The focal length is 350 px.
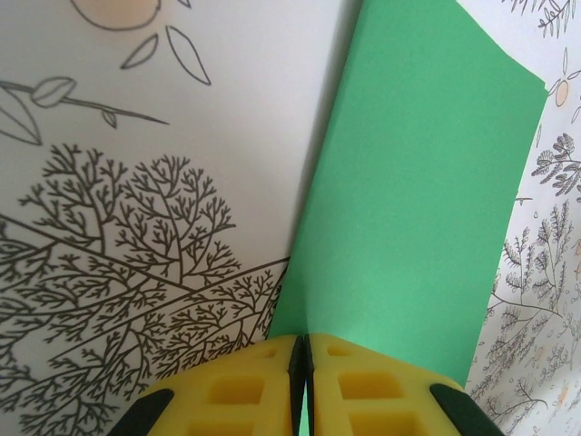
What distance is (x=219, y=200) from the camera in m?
0.070

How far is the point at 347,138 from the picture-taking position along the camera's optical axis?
83 millimetres

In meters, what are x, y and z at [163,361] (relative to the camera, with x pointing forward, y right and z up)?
(0.073, -0.027, -0.030)

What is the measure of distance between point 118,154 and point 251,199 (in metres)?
0.026

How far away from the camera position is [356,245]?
95 mm

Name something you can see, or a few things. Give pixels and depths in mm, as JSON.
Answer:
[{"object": "paper", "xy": [418, 200], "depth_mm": 104}]

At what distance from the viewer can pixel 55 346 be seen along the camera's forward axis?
6.1 cm

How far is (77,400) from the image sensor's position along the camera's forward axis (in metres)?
0.065

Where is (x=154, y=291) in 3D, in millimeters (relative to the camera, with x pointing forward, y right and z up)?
(68, -27, -14)

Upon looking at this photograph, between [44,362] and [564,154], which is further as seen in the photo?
[564,154]

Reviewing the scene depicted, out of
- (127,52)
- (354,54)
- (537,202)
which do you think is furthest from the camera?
(537,202)

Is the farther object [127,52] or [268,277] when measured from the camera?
[268,277]

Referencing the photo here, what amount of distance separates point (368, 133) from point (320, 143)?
1.5 cm

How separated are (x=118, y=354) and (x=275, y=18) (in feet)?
0.231

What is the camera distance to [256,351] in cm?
7.8

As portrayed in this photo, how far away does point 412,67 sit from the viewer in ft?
0.290

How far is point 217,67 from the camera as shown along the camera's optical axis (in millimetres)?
63
